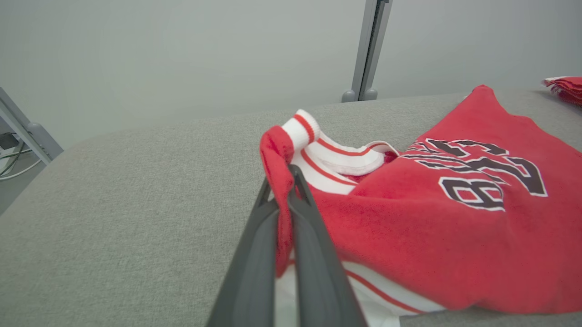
**which is nearer, pixel <239, 229> or pixel <322, 89>**
Pixel <239, 229>.

**If I'm looking through this camera, how far away is pixel <212, 29> in inches?**
I'd say 20.4 in.

**Which is nearer to us in this shot, pixel <44, 269> or pixel <65, 107>?**
Looks like pixel <44, 269>.

**Has pixel <89, 80> got more than 10 in of space between it and the camera?**
yes

**Estimate how far pixel <239, 229> lies from pixel <89, 80> in the physical scene. (in inches)**
They're about 25.5 in apart.

**Give me the range from the camera to pixel <257, 177>. (in inches)**
Around 10.1 in.

